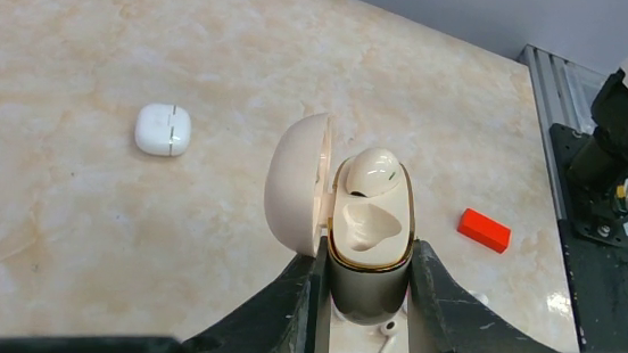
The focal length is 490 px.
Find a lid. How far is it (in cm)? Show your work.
Location: (297, 198)
Edge pixels: (298, 122), (298, 252)
Apparent size = 252 - 122 = 130 px
Physical size ≈ 3.3 cm
Depth = focal length * physical size / apparent size = 490 * 3.3 / 130 = 12.4 cm
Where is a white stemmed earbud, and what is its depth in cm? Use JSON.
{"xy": [374, 173], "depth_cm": 12.7}
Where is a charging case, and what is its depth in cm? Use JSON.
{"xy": [368, 223], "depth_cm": 12.3}
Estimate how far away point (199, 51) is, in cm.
54.2
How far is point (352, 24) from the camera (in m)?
0.689
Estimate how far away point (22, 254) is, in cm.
33.7
